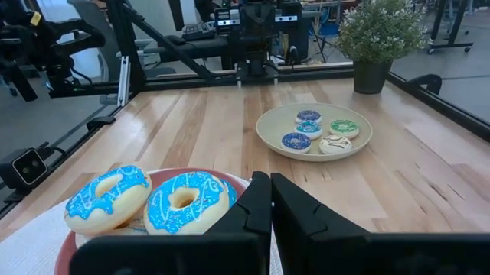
Could you check which is nearer to the camera, the tiny blue sprinkled donut at pixel (296, 141) or the light blue donut at pixel (84, 202)? light blue donut
How much distance separates the camera from the small tan plate at pixel (276, 123) in centimeters? Leave out the unit. 49.2
From this photo, how wide is the tiny blue sprinkled donut at pixel (296, 141) in centimeters? Leave out the unit. 4.8
